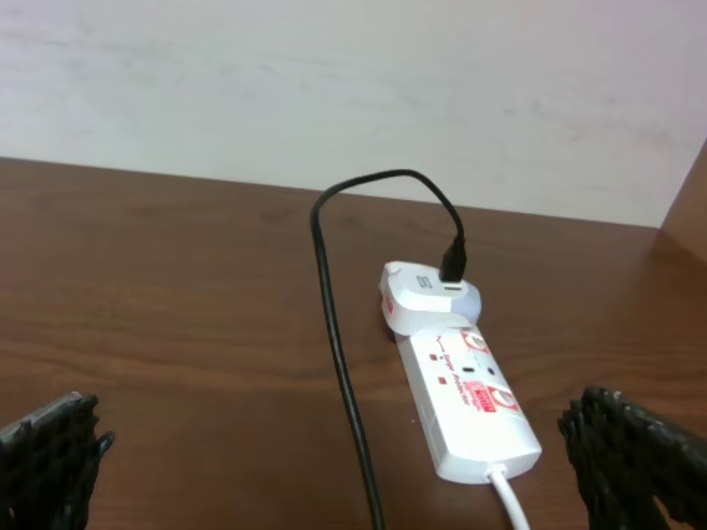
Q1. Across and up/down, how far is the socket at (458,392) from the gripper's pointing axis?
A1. right 8.5 centimeters / down 12.8 centimeters

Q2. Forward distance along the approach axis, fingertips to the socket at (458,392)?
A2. 16.9 centimeters

